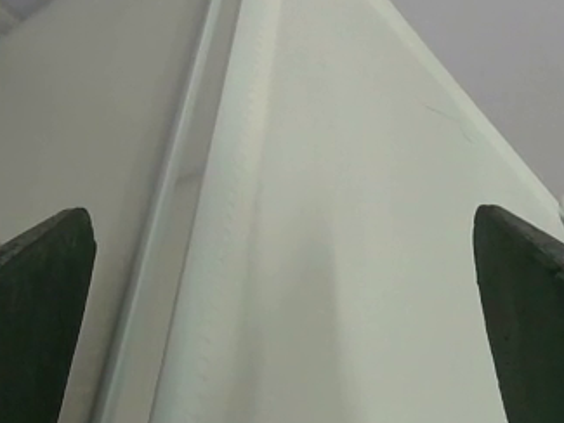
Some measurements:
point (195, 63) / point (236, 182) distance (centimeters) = 4
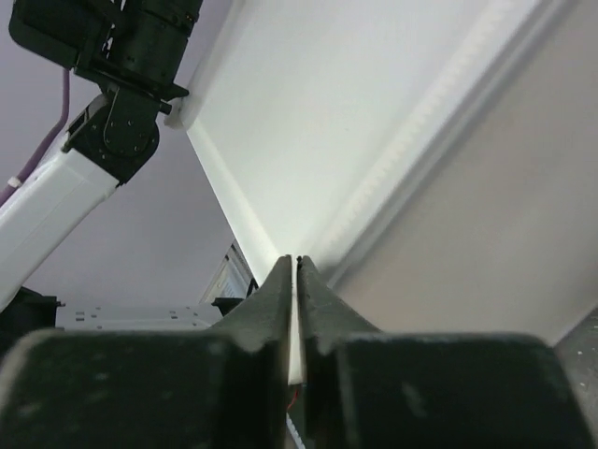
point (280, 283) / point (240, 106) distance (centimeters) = 19
